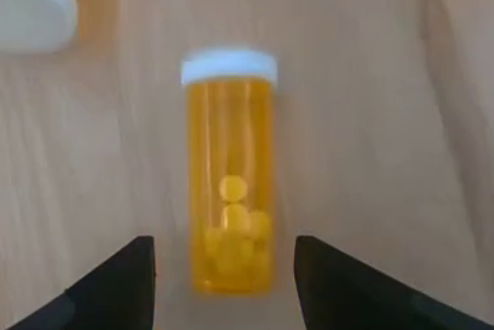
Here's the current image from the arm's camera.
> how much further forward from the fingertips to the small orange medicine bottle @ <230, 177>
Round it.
0.01 meters
